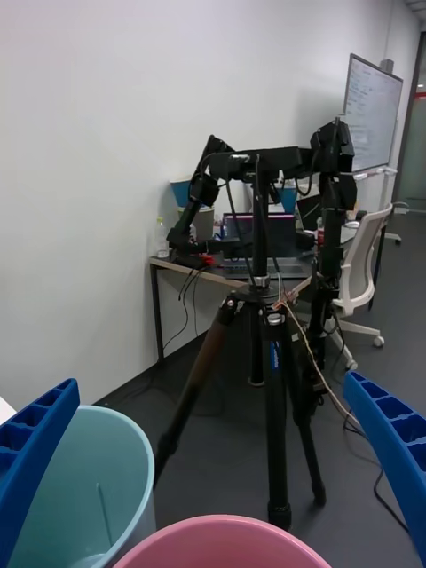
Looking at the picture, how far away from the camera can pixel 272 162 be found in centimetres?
62.7

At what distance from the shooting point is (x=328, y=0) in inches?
107.08

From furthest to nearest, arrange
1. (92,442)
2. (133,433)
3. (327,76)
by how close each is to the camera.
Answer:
(327,76), (92,442), (133,433)

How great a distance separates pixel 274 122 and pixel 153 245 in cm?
137.6

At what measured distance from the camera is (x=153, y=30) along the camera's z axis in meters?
1.541

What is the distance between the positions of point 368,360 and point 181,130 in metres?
1.721

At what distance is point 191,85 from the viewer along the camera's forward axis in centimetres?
178.9

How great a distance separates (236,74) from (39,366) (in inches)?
75.32

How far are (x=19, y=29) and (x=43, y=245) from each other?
72.9 centimetres

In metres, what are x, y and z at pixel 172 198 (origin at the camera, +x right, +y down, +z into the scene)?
(-0.197, -0.475, 1.879)

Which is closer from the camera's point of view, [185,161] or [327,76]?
[185,161]

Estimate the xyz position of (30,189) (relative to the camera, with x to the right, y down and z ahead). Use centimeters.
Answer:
(-66.8, -36.3, 129.2)

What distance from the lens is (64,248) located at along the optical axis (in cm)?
145.7

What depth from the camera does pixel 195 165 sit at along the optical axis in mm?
1955

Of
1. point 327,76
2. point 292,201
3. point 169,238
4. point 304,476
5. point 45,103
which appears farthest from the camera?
point 327,76

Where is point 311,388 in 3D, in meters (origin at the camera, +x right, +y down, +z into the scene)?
(0.220, 0.218, 0.745)

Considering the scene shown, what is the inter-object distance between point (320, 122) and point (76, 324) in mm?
2720

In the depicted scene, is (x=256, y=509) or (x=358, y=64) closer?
(x=256, y=509)

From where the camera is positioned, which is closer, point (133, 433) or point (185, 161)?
point (133, 433)

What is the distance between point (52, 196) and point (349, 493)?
164.1 cm

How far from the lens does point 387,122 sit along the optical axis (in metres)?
3.633

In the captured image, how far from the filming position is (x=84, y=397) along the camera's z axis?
1.750m

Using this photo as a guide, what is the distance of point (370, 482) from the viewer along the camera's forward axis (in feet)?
4.520
